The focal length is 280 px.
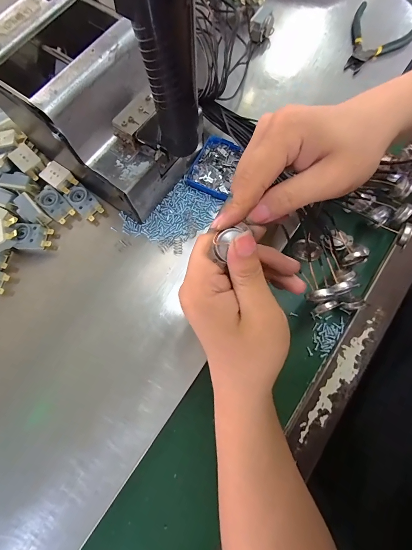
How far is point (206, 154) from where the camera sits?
13.28 inches

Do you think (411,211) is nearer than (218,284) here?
No

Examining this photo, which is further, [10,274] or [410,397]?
[10,274]

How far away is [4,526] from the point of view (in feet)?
0.909

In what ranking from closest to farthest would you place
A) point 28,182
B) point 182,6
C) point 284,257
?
point 182,6 < point 284,257 < point 28,182

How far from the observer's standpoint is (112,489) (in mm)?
282

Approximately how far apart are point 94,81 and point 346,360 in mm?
363

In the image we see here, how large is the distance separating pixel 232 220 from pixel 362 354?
0.234 metres

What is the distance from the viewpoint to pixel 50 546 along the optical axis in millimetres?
274

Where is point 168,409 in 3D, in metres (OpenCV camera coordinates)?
(-0.037, 0.129, 0.293)

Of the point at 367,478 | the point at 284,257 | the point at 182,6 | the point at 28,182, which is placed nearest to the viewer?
the point at 182,6

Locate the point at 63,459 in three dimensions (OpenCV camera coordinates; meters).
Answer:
(-0.138, 0.174, 0.289)

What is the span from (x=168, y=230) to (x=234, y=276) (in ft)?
0.526

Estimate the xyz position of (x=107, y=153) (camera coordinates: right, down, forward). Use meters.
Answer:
(-0.097, -0.121, 0.263)

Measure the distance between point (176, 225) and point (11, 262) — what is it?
20.8 cm

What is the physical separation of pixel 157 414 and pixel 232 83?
47.3 cm

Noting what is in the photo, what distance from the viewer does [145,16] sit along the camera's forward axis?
133mm

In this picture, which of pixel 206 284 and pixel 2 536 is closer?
pixel 206 284

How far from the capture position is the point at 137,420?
11.33 inches

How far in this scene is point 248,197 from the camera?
18.3 centimetres

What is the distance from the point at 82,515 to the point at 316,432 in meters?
0.233

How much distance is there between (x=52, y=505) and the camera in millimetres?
280

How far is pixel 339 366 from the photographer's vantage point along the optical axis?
32.1 cm
